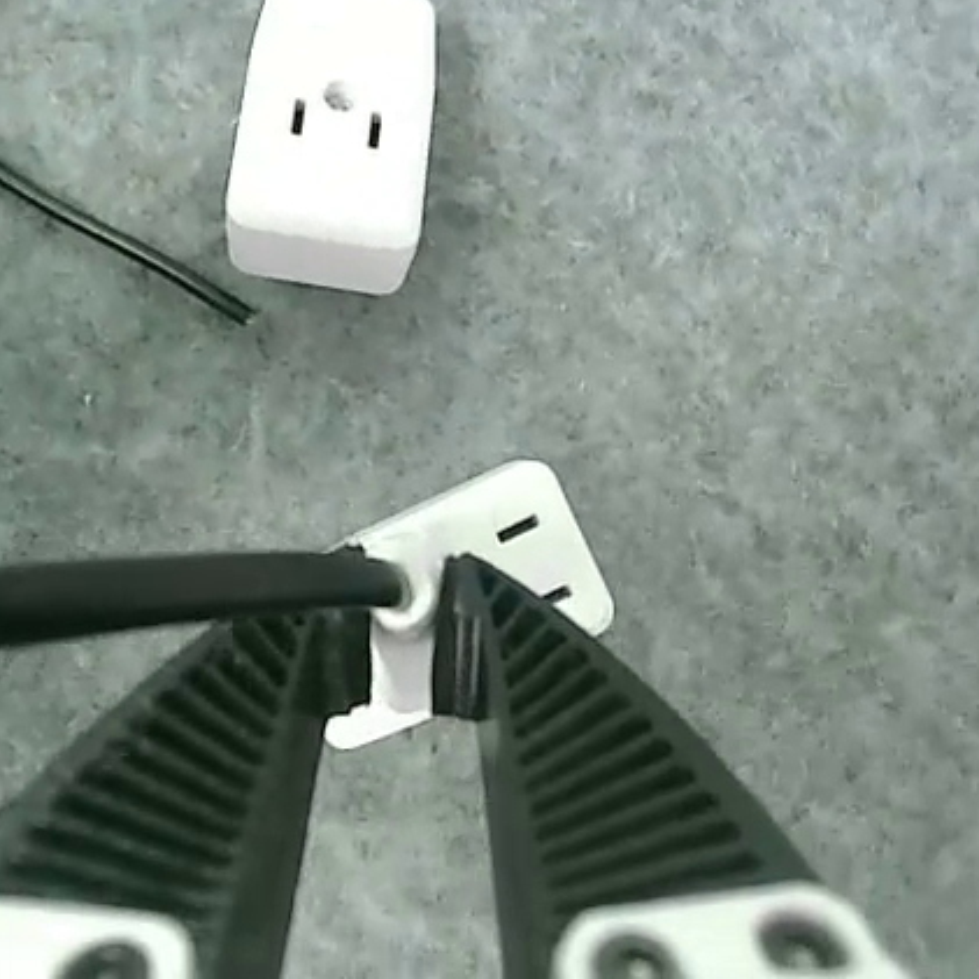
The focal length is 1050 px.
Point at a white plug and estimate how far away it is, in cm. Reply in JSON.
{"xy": [329, 170], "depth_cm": 16.7}
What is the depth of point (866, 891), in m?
0.189
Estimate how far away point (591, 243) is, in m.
0.203
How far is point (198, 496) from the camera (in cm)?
19.7
